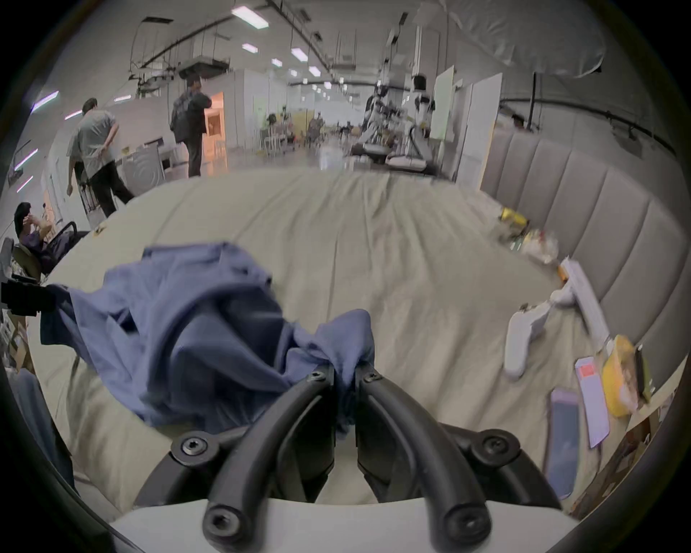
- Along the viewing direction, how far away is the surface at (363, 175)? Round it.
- ~80 centimetres
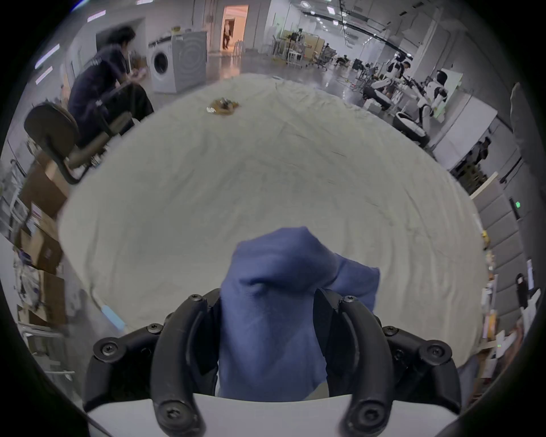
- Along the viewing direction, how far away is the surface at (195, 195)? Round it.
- ~23 centimetres
